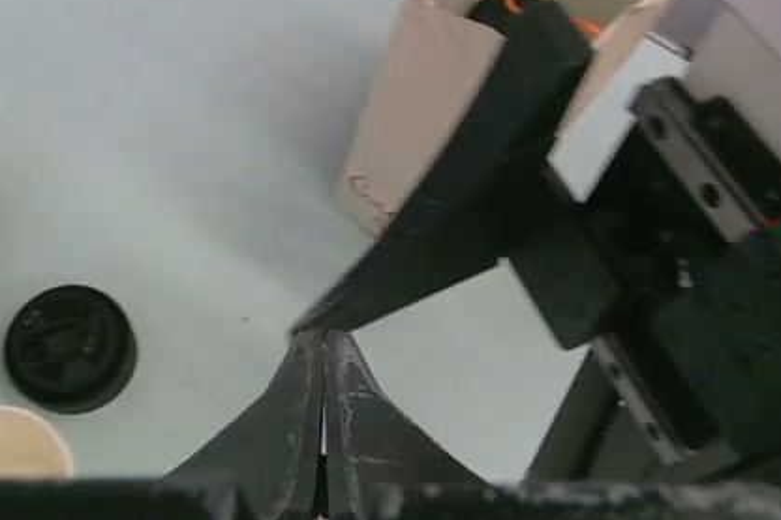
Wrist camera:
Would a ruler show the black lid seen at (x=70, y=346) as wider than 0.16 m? no
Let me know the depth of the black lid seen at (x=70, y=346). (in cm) approx. 51.0 cm
